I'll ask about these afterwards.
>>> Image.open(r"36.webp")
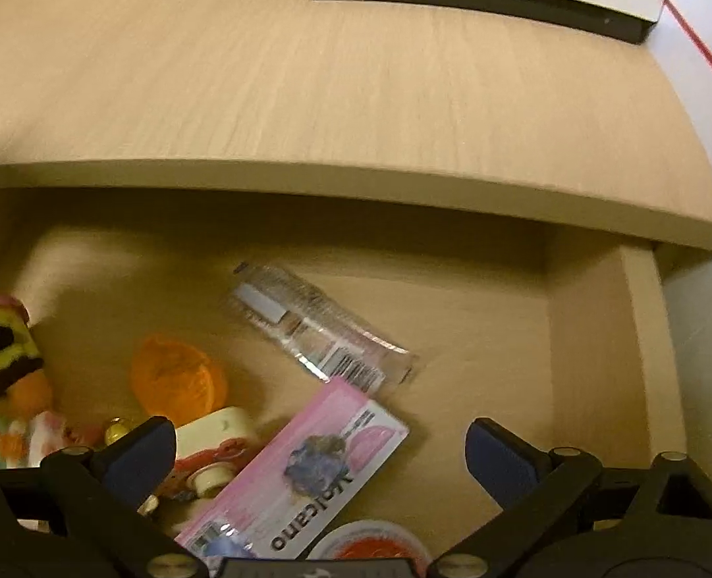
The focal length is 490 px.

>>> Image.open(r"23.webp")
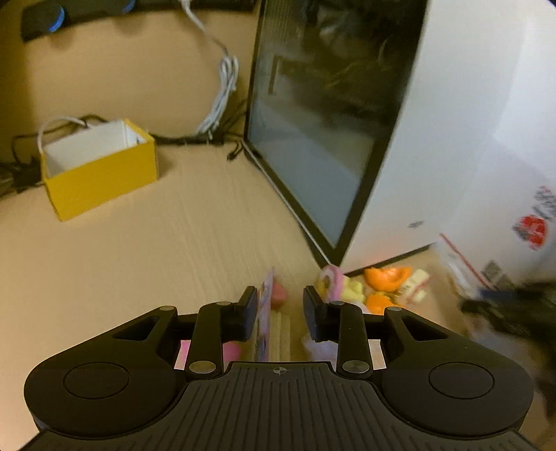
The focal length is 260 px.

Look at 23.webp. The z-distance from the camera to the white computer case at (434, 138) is 176 millimetres.
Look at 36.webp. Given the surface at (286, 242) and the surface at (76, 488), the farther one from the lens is the surface at (286, 242).
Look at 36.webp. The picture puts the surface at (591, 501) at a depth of 76 millimetres.
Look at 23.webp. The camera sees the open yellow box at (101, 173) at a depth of 308 millimetres.
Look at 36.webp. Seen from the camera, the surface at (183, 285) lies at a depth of 273 millimetres.
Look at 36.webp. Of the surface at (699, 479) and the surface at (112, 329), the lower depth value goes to the surface at (699, 479).
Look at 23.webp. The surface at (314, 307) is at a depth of 106 millimetres.
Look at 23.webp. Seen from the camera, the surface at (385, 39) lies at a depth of 149 millimetres.
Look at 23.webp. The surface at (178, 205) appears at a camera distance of 373 millimetres.
